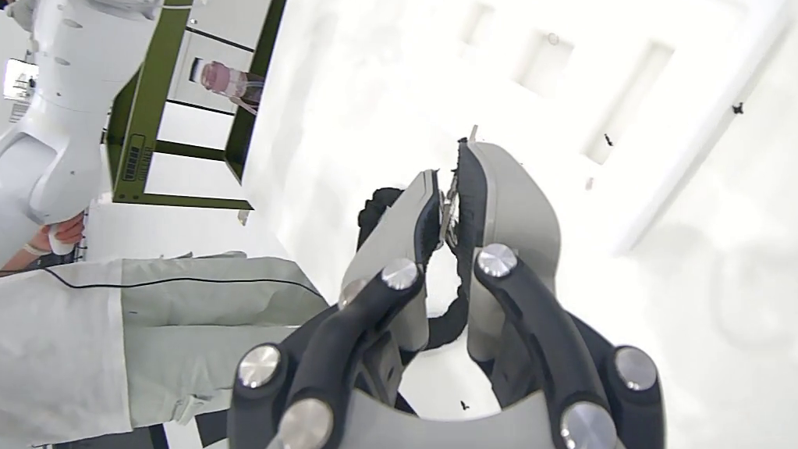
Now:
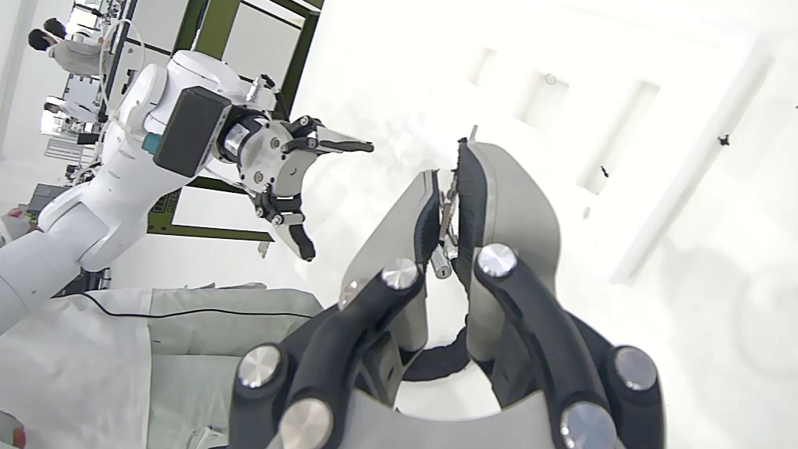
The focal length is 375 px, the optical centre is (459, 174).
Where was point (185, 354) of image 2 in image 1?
[164, 326]
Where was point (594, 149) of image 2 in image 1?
[598, 116]
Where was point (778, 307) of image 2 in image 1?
[784, 282]
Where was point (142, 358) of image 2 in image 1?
[116, 330]
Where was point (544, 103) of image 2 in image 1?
[544, 65]
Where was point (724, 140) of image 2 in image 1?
[737, 108]
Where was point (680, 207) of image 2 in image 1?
[687, 178]
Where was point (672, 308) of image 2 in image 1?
[674, 282]
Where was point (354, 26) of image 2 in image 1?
out of view
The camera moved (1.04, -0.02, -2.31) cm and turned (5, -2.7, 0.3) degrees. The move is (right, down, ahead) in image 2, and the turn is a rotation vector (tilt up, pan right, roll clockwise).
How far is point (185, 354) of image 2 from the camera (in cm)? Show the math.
Same point in image 1: (164, 326)
Lens distortion: small
Corrected for the turn = (164, 326) rotated by (-5, 2.7, -0.3) degrees = (182, 361)
Shift in y = 361 - 354 = 7 px, too small to triangulate
Depth by eye ≈ 80.7 cm
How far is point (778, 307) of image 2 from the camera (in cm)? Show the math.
Same point in image 1: (784, 282)
Lens distortion: too large to triangulate
Depth by eye ≈ 23.9 cm
